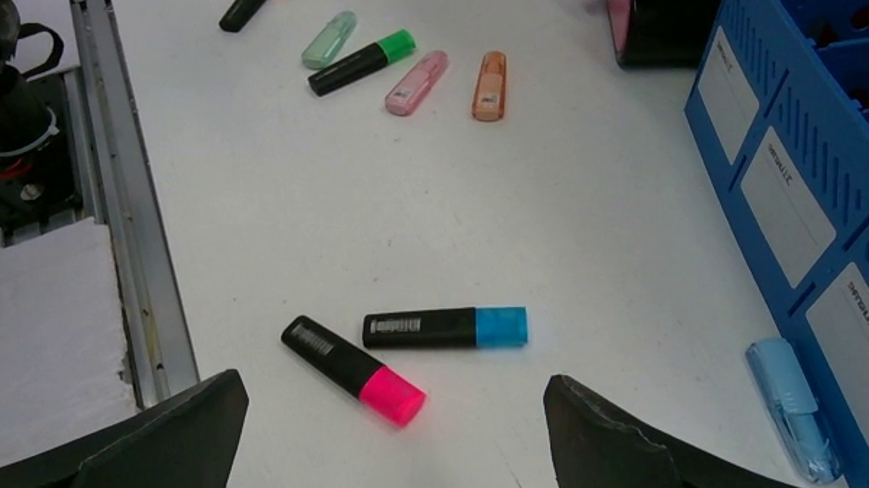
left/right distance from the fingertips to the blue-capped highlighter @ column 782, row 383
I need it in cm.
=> right 21.4 centimeters
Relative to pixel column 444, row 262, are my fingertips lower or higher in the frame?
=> lower
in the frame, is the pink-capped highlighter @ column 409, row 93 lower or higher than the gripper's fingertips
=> higher
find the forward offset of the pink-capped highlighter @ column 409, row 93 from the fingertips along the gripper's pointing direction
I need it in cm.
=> 38.4 centimeters
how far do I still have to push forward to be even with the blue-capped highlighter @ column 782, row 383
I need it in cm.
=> 9.7 centimeters
